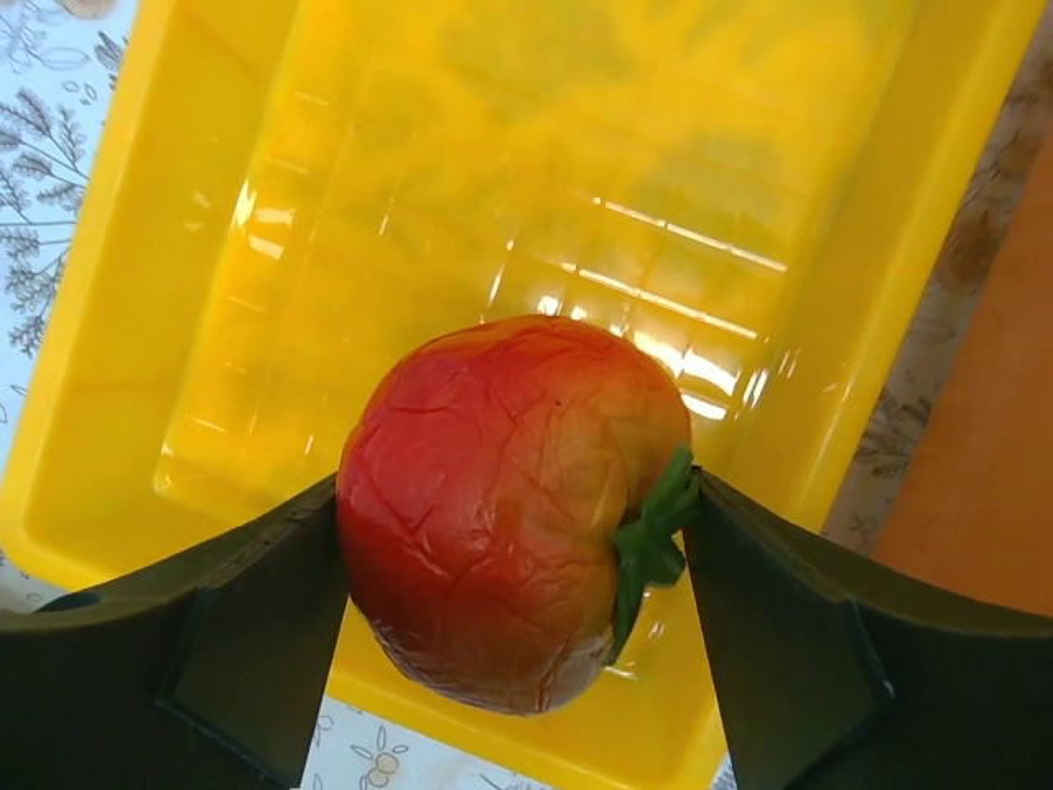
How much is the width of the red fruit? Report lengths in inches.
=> About 2.1 inches
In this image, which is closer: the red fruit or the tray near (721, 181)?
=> The red fruit
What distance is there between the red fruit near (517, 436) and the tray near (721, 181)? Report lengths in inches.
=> About 6.8 inches
